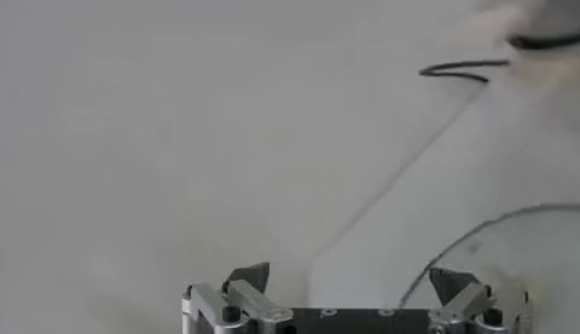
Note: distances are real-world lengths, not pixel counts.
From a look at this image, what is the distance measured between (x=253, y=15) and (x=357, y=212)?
35.0 cm

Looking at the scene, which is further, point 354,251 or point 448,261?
point 354,251

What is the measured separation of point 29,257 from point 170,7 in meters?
0.457

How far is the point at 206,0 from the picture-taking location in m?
0.584

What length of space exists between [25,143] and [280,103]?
0.384m

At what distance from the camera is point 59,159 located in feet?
2.098

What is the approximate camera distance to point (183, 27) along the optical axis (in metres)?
0.593

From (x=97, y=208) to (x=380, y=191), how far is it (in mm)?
459

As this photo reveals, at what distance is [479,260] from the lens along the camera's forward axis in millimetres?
382

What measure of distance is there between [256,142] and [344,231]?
0.699 ft

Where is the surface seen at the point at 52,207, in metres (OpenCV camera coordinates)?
(-0.371, 0.064, 0.660)

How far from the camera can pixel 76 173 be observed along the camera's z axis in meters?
0.647

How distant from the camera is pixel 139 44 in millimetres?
598

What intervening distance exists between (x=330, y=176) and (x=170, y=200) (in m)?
0.261

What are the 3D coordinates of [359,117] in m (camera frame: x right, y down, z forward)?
(0.112, -0.078, 0.630)

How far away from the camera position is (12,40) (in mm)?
594

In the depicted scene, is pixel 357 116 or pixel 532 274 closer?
pixel 532 274

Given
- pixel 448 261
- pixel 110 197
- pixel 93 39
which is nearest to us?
pixel 448 261

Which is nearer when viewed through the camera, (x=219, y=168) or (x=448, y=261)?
(x=448, y=261)

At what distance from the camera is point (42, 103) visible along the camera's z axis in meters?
0.617

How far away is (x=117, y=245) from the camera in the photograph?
680 millimetres

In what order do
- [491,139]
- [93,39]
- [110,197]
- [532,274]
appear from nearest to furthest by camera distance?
[532,274] < [491,139] < [93,39] < [110,197]

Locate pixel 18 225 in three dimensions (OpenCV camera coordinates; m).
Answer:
(-0.424, 0.093, 0.663)
